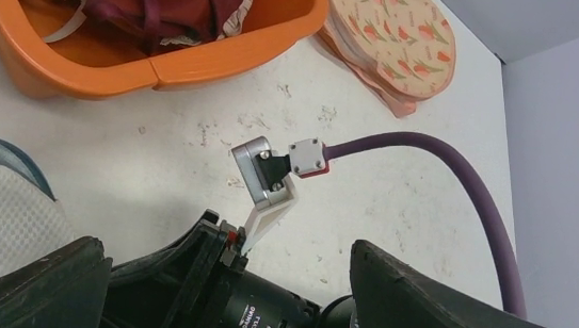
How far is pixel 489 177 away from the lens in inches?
33.07

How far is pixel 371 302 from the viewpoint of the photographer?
123 mm

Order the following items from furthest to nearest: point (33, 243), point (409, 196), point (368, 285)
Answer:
point (409, 196), point (33, 243), point (368, 285)

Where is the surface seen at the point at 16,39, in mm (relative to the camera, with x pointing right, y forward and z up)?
(-132, 213, 60)

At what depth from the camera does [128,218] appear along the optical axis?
1.133 ft

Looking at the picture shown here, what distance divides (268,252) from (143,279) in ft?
0.67

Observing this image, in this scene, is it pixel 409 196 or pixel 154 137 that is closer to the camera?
pixel 154 137

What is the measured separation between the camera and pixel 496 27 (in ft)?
3.13

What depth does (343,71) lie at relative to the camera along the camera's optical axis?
59.7cm

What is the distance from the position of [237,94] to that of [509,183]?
2.127 ft

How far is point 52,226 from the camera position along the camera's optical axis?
272 mm

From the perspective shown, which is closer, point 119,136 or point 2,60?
point 2,60

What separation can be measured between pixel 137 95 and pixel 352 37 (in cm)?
27.4

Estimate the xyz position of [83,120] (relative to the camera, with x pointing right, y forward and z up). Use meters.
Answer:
(-0.156, 0.338, 0.033)

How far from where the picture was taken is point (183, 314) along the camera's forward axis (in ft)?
0.81

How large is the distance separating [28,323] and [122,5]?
248mm

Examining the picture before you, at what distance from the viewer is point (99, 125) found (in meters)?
0.35

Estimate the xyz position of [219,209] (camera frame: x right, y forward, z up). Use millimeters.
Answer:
(-64, 409, -41)

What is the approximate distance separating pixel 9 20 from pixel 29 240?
127 millimetres

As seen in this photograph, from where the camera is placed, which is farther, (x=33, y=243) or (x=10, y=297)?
(x=33, y=243)

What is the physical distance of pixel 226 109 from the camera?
0.44m

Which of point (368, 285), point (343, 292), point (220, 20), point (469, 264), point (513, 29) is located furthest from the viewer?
point (513, 29)

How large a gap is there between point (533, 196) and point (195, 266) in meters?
0.85
